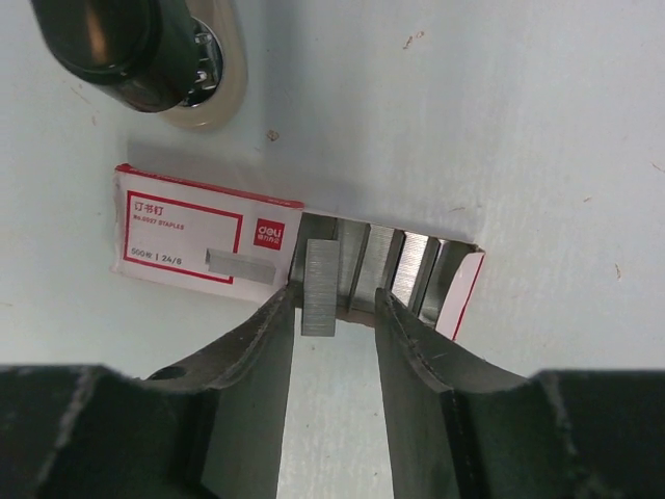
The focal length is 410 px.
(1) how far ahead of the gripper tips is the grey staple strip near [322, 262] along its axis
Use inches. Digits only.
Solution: 0.4
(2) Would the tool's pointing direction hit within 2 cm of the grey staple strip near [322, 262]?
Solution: yes
